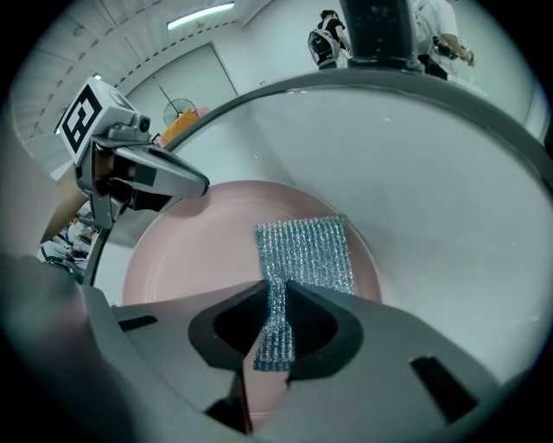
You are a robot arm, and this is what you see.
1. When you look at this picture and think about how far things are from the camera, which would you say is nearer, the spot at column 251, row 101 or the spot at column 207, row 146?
The spot at column 251, row 101.
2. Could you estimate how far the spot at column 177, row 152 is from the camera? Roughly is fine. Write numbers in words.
Nineteen centimetres.
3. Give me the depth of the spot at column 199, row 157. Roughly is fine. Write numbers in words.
Twenty centimetres.
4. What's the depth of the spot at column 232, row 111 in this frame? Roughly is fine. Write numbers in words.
Eighteen centimetres.
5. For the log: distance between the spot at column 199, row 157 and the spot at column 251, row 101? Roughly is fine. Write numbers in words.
Thirteen centimetres.
